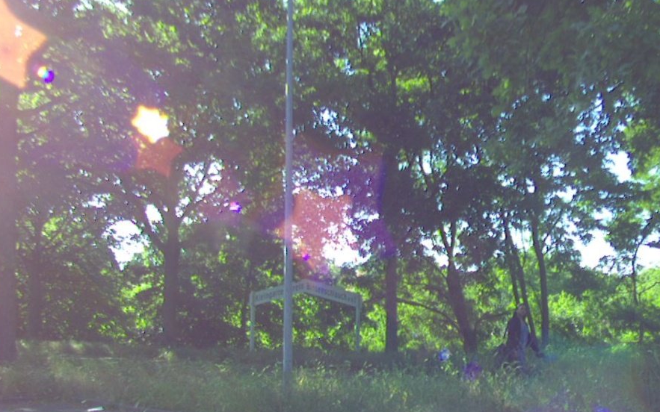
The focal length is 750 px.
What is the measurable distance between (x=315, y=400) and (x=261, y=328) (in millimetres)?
17969

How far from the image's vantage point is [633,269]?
23257 millimetres

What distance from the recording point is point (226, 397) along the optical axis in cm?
1043

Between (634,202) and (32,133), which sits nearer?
(32,133)

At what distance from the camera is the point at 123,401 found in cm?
1196

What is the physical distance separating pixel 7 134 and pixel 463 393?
444 inches

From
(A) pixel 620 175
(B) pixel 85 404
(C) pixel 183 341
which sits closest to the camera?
(B) pixel 85 404

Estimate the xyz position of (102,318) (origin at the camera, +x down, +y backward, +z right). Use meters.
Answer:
(5.44, -37.30, -11.25)

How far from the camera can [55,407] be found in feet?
41.5

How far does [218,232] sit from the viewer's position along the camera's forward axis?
20.7 m

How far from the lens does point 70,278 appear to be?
36407 millimetres

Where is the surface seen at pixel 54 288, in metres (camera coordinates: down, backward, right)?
(3.64, -34.11, -12.35)

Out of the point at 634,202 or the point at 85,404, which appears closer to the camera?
the point at 85,404

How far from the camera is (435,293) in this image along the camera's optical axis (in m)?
27.8

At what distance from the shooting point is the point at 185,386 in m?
12.0

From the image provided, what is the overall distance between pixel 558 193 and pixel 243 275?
11242 millimetres

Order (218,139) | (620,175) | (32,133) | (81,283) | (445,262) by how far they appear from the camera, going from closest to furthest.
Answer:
(218,139), (32,133), (620,175), (445,262), (81,283)

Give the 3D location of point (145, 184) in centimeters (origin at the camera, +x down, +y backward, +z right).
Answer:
(-59, -2392, -573)

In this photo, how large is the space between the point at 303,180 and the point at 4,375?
16.8 metres

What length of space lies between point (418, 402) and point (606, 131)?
217 inches

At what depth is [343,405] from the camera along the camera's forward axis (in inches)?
379

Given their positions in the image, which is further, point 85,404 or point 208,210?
point 208,210

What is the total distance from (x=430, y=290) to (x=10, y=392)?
1712cm
